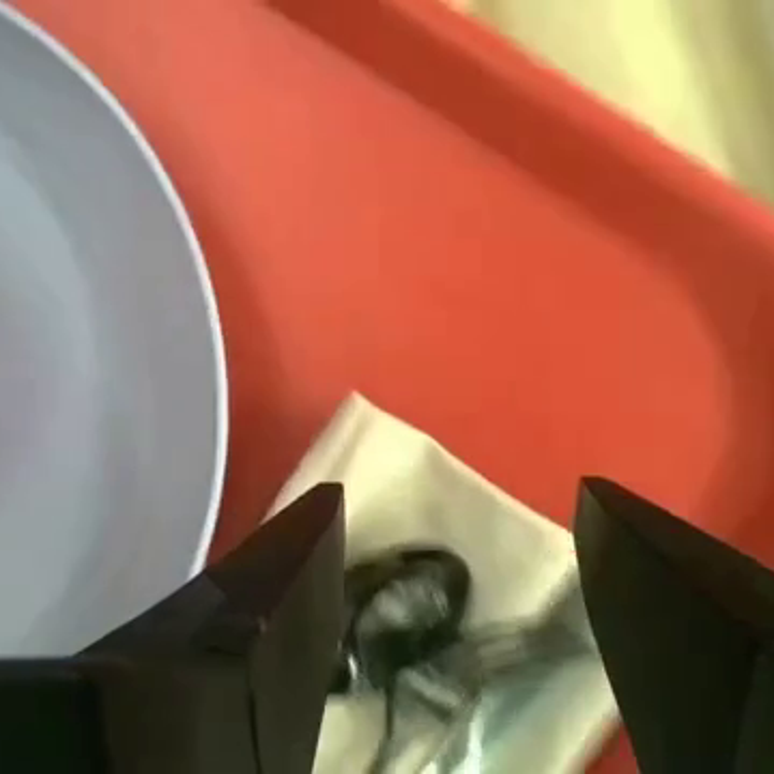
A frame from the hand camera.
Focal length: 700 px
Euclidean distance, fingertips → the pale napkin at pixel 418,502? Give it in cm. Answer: 7.9 centimetres
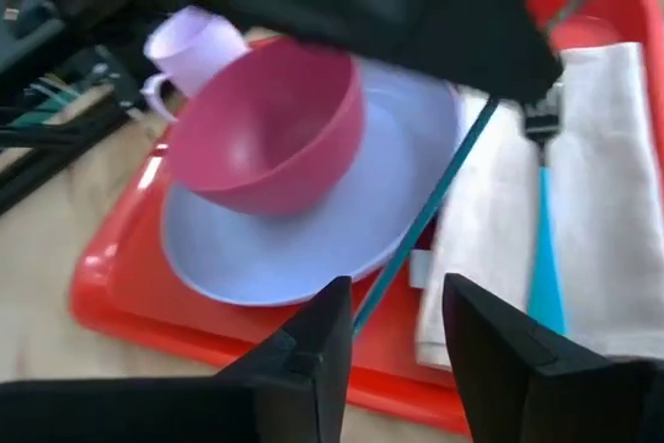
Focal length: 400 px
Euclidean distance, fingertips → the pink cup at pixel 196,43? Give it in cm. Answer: 35.5 centimetres
